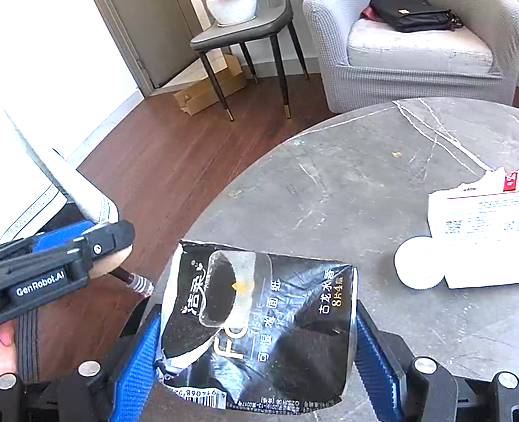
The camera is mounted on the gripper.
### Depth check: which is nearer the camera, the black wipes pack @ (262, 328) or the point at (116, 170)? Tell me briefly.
The black wipes pack @ (262, 328), by the look of it.

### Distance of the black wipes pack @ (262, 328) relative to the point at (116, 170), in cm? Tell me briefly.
It comes to 160.8 cm.

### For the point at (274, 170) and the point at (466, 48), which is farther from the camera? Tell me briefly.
The point at (466, 48) is further away.

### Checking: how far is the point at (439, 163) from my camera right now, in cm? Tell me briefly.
Close to 21.2 cm.

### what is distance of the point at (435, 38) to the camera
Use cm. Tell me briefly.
It's 75.0 cm away.

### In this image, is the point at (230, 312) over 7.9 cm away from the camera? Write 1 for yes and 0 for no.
1

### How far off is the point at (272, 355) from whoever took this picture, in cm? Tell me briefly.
It's about 9.2 cm away.

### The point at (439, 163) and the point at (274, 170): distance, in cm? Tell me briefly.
Around 13.9 cm, point to point.

